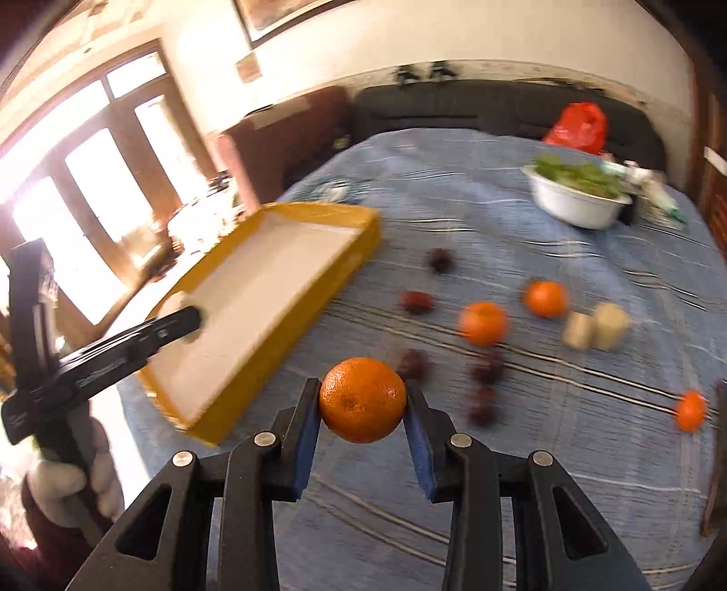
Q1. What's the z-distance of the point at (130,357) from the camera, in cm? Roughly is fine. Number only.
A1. 11

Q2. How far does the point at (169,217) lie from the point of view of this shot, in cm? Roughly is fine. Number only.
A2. 250

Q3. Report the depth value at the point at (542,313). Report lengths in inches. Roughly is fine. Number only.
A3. 8

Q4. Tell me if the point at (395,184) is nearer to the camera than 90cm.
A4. yes

